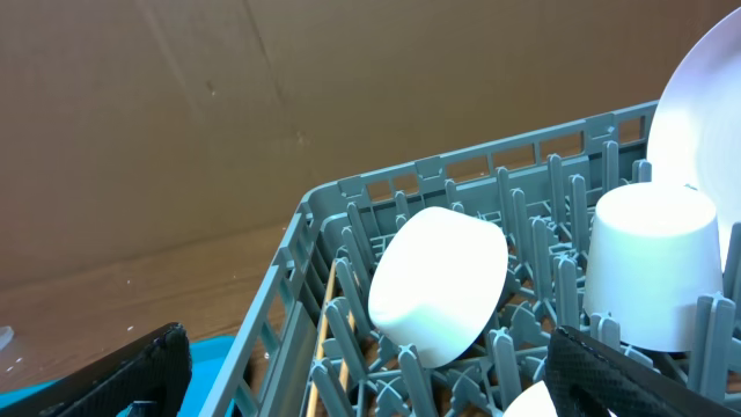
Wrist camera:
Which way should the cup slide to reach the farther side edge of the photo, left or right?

left

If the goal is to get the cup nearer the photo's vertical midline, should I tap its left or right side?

right

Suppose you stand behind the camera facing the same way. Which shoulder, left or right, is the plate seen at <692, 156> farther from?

left

